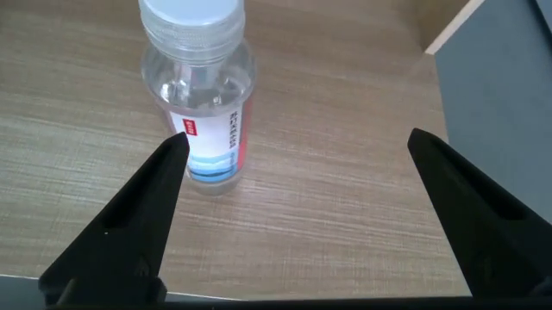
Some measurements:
Could you check if the spot at pixel [140, 196] is closer to the camera than 20cm? Return JSON. -> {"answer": true}
Let me check the distance from the spot at pixel [140, 196] to the spot at pixel [28, 191]. Use cm. A rough figure will do. Return JSON. -> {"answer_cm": 22}
Which one is more in the foreground, the spot at pixel [93, 88] or the spot at pixel [79, 207]? Return JSON. -> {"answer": "spot at pixel [79, 207]"}
Of the spot at pixel [28, 191] and the spot at pixel [354, 103], which sits deeper in the scene? Return JSON. -> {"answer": "spot at pixel [354, 103]"}
Which is more close to camera, the spot at pixel [97, 55] or the spot at pixel [39, 196]? Return JSON. -> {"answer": "spot at pixel [39, 196]"}
Please compute the straight-line distance between the spot at pixel [97, 55] and the spot at pixel [79, 207]. Use cm. A rough figure will do. Return JSON. -> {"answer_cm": 15}
